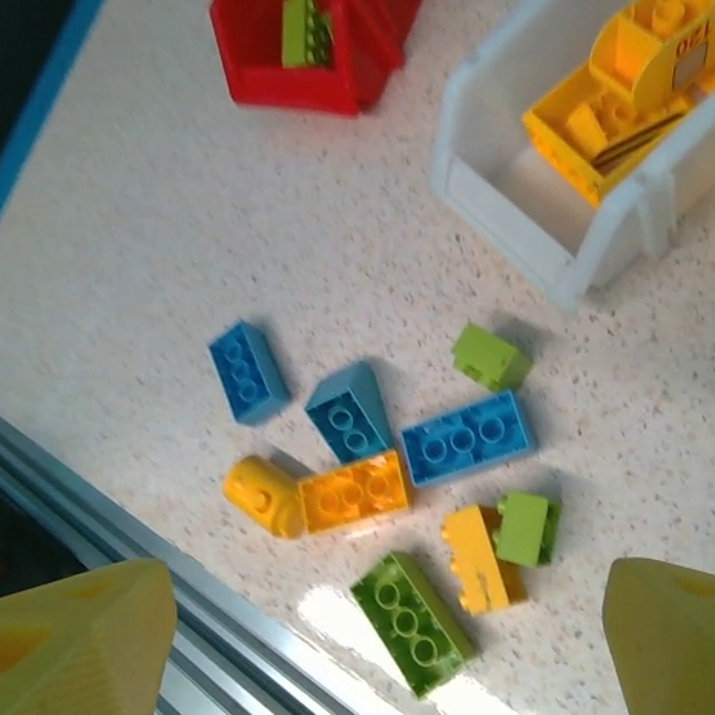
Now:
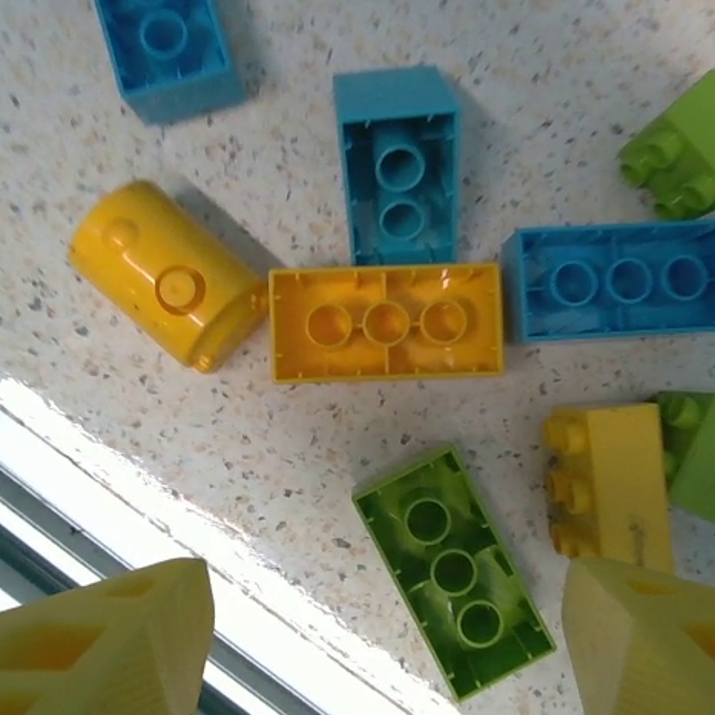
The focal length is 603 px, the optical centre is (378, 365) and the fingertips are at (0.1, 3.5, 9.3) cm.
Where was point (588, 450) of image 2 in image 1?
[450, 538]
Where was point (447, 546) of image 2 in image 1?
[399, 608]
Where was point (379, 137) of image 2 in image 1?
[329, 409]
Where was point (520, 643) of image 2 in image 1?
[448, 661]
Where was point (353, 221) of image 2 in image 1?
[333, 448]
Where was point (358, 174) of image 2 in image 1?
[326, 428]
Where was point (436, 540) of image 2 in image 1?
[394, 606]
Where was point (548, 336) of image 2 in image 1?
[427, 481]
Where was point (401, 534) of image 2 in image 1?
[378, 606]
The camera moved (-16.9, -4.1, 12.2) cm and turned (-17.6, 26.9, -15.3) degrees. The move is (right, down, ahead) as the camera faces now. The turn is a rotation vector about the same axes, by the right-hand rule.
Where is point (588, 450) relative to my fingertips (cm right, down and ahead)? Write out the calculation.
Match in image 1: (450, 538)
Lens distortion: small
With the camera's turn undone = (450, 538) rotated by (17.6, -26.9, 15.3) degrees = (136, 326)
Shift in x = 136 - 588 = -452 px
Pixels from centre = 136 - 378 = -242 px
Depth = (focal length * move right - pixels from centre * move ahead) / shift = (603 * (-16.9) - (-242) * 12.2) / (-452) = (-10190.7 - (-2952.4)) / (-452) = -7238.3 / (-452) = 16.0 cm
Right of the camera = (x - centre x) * depth / focal length = (588 - 378) * 16.0 / 603 = 5.6 cm
Down from the camera = (y - centre y) * depth / focal length = (450 - 365) * 16.0 / 603 = 2.3 cm
From the fingertips = (right, down, depth) - fingertips = (5.6, 2.3, 16.0) - (0.1, 3.5, 9.3) = (5.5, -1.2, 6.7) cm
Between the fingers? no
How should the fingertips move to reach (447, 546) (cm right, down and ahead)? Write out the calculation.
Match in image 1: (399, 608)
Lens distortion: small
With the camera's turn undone = (399, 608) rotated by (17.6, -26.9, 15.3) degrees = (63, 383)
Shift in x = 63 - 447 = -384 px
Pixels from centre = 63 - 378 = -315 px
Depth = (focal length * move right - pixels from centre * move ahead) / shift = (603 * (-16.9) - (-315) * 12.2) / (-384) = (-10190.7 - (-3843)) / (-384) = -6347.7 / (-384) = 16.5 cm
Right of the camera = (x - centre x) * depth / focal length = (447 - 378) * 16.5 / 603 = 1.9 cm
Down from the camera = (y - centre y) * depth / focal length = (546 - 365) * 16.5 / 603 = 5.0 cm
From the fingertips = (right, down, depth) - fingertips = (1.9, 5.0, 16.5) - (0.1, 3.5, 9.3) = (1.8, 1.5, 7.2) cm
Between the fingers? no
